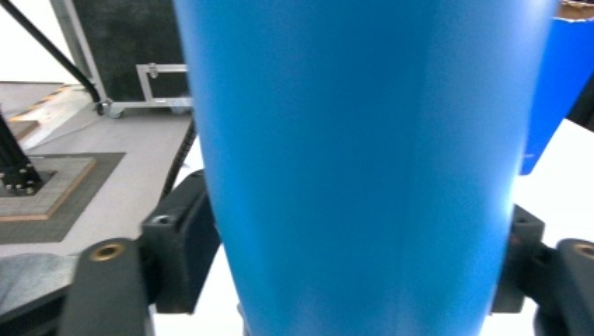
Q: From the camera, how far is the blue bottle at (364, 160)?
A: 4.3 centimeters.
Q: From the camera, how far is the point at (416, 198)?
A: 4.6 centimeters.
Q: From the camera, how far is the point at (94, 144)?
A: 168.7 centimeters.
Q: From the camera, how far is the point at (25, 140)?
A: 171.6 centimeters.
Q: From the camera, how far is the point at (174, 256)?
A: 7.2 centimeters.
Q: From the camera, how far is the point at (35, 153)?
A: 160.8 centimeters.
